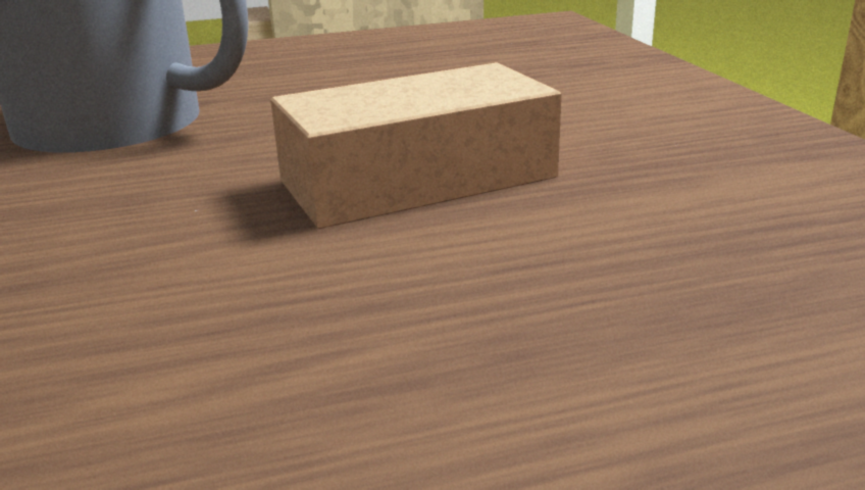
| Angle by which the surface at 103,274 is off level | 0 degrees |
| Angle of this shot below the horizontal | 27 degrees |
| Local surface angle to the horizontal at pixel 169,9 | 89 degrees |
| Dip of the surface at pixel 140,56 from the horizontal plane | 89 degrees |
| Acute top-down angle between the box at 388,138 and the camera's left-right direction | 24 degrees |
